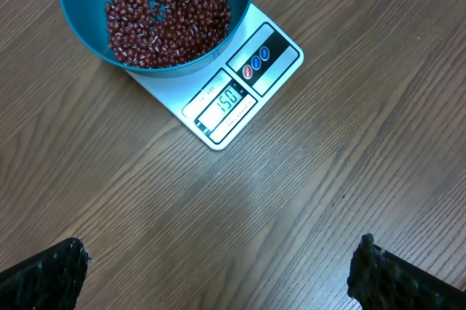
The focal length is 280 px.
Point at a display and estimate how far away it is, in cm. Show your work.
Pixel: (230, 97)
Endpoints: (204, 125), (236, 90)
Apparent size = √((236 - 204)² + (125 - 90)²) = 47 px
Real size ≈ 5.3 cm
Distance from the camera = focal length · real size / apparent size = 280 · 5.3 / 47 = 31.6 cm
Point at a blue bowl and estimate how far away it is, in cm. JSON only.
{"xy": [90, 21], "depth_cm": 26.3}
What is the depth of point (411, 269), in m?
0.071
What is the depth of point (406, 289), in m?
0.069
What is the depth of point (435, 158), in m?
0.322
